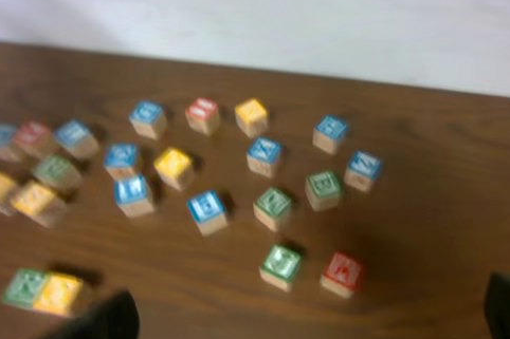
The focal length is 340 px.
right of the claw: the yellow cube at (172, 164)? (yes/no) -> no
Left or right of the gripper: the B-sided cube at (278, 269)? -> Left, I think.
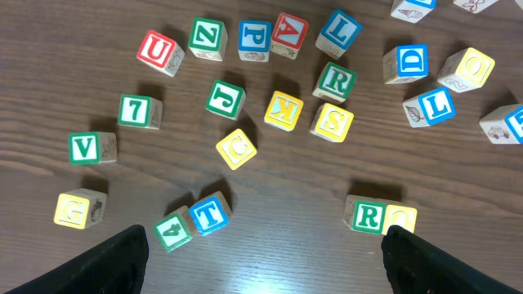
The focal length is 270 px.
right of the claw: the B-sided cube at (160, 52)? (yes/no) -> no
Left or right of the gripper: the yellow-edged wooden cube at (333, 119)? -> Right, I think.
